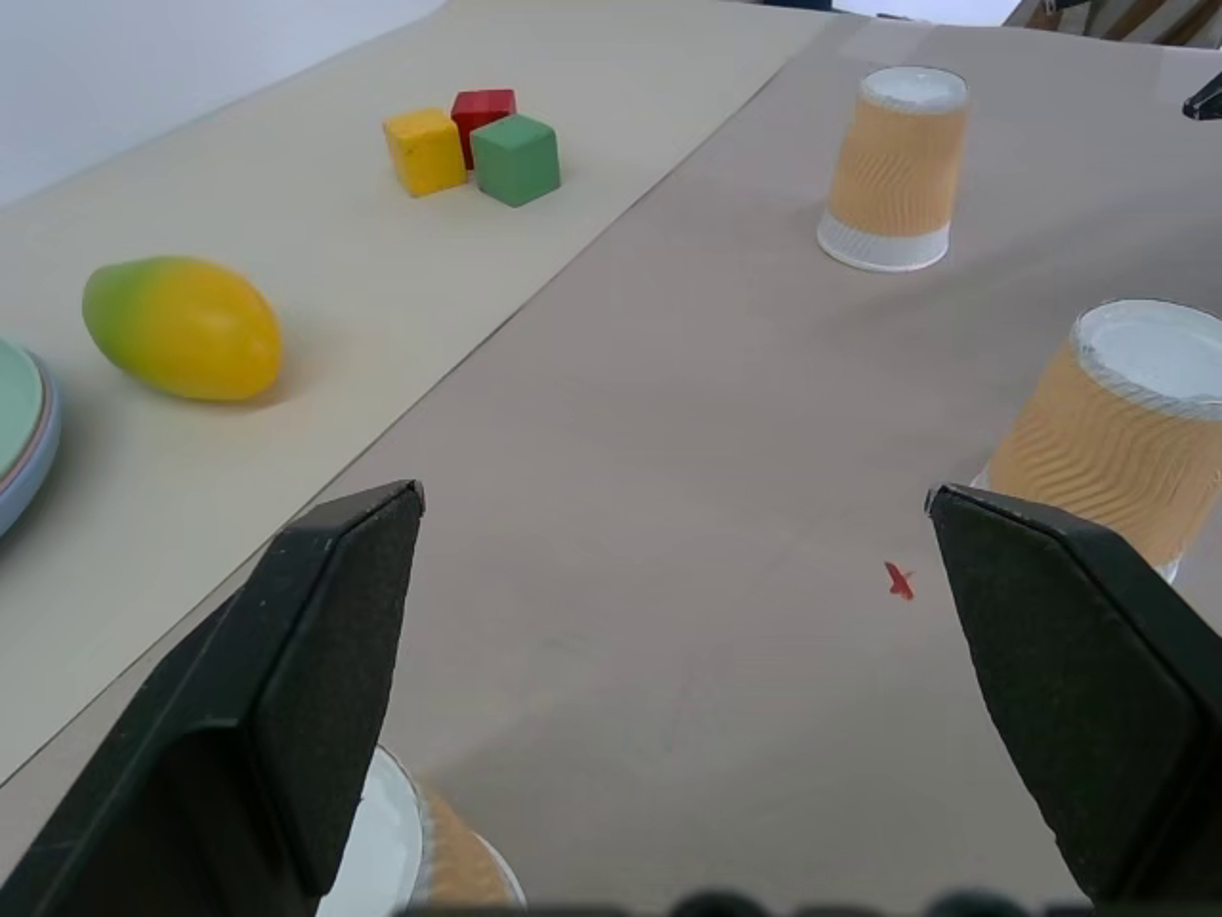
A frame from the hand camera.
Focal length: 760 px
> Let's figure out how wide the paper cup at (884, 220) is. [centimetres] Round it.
6 cm
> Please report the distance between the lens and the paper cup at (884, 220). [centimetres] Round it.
40 cm
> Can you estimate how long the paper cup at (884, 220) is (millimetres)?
102 mm
